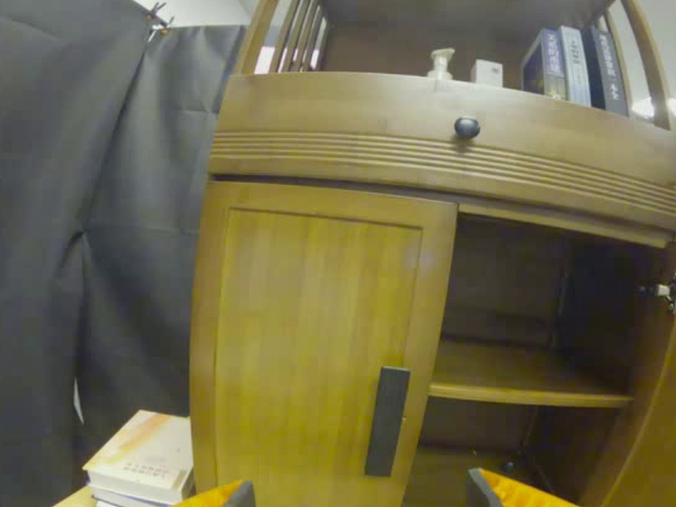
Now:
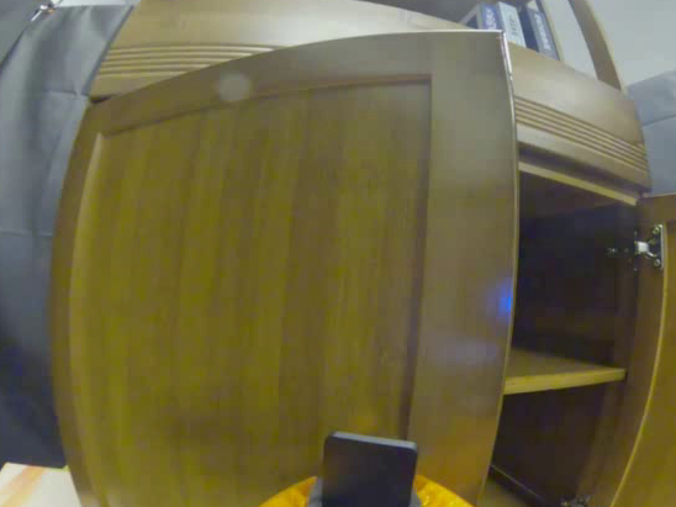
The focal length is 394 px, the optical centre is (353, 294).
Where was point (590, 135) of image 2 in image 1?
[618, 185]
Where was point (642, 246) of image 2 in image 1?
[662, 288]
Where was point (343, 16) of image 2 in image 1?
[390, 97]
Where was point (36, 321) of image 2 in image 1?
[180, 302]
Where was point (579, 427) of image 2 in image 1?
[595, 440]
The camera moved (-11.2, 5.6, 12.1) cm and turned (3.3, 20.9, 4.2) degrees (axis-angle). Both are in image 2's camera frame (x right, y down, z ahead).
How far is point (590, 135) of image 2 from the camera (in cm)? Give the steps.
Match in image 1: (618, 185)
Lens distortion: too large to triangulate
Depth ≈ 34.1 cm
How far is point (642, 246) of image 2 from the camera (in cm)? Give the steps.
Match in image 1: (662, 288)
Lens distortion: too large to triangulate
Depth ≈ 35.6 cm
